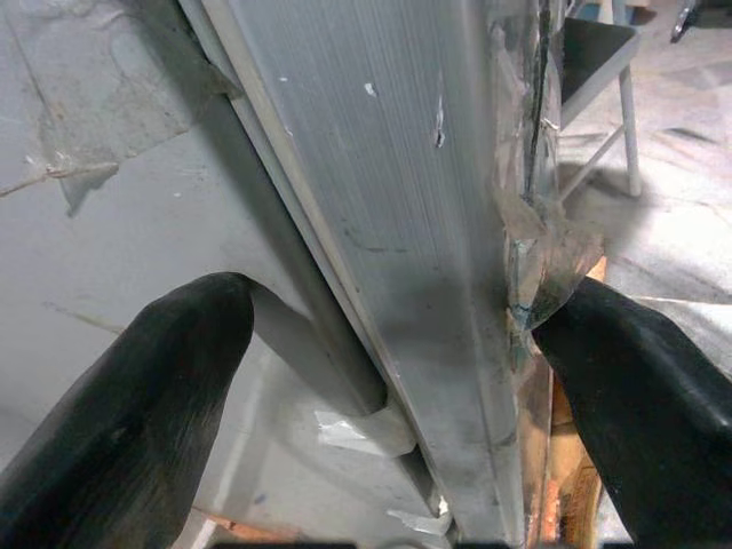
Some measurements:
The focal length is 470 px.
<question>Compute the depth of the point at (224, 378) in camera coordinates. Measure in mm. Roughly is fine.</question>
<answer>The depth is 87 mm.</answer>
<question>Quick one: depth of the point at (589, 384) (mm)? Roughly is fine.</question>
<answer>The point at (589, 384) sits about 80 mm away.</answer>
<question>How far is the point at (364, 69) away from the point at (690, 187) (mm)? Roughly is fine.</question>
<answer>About 1213 mm, straight-line.</answer>
<question>Out of the point at (666, 435) and the point at (238, 348), which one is the farther away?</question>
<answer>The farther one is the point at (238, 348).</answer>
<question>how far is the point at (589, 384) from the point at (224, 378) in real life
Measure in mm. Roughly is fine.</question>
<answer>Around 66 mm, point to point.</answer>
